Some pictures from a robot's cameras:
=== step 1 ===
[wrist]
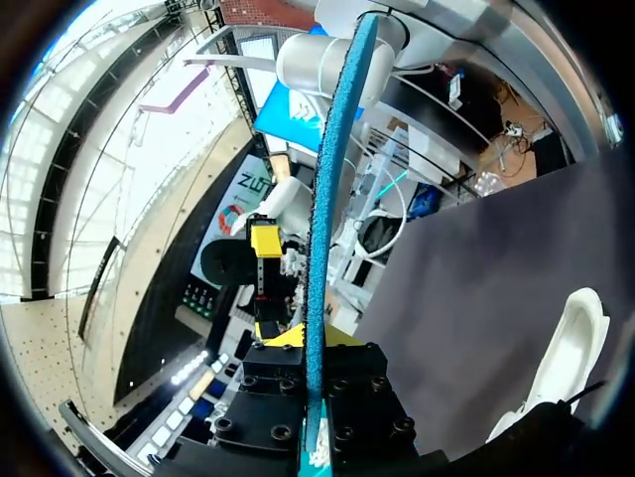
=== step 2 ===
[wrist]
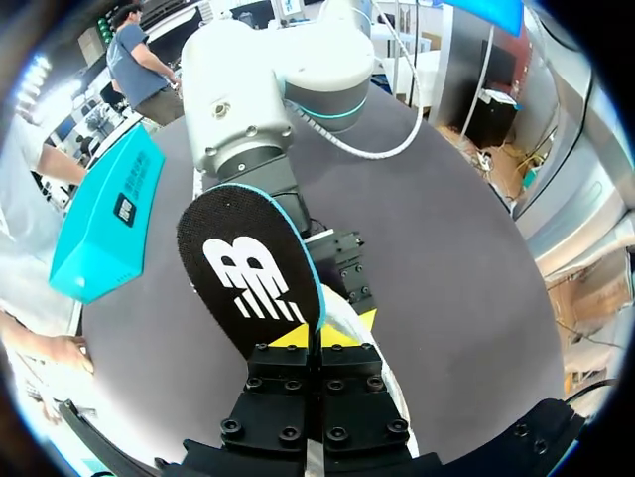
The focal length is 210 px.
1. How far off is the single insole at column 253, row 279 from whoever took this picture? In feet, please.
0.3 ft
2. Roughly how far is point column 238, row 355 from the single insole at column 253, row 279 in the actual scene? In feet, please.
0.6 ft
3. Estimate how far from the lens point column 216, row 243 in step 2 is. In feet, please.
0.3 ft
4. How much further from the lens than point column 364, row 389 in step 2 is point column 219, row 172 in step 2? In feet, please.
0.3 ft
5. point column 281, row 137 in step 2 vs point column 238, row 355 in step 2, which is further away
point column 238, row 355 in step 2
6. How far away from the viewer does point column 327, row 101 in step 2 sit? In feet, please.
0.6 ft
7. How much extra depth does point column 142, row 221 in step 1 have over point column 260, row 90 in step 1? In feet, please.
3.6 ft
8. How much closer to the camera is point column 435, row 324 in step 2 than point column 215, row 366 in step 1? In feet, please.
16.6 ft
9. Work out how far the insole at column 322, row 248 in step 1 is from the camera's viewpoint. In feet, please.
0.2 ft
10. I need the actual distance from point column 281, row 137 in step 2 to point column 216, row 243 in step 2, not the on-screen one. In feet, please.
0.3 ft
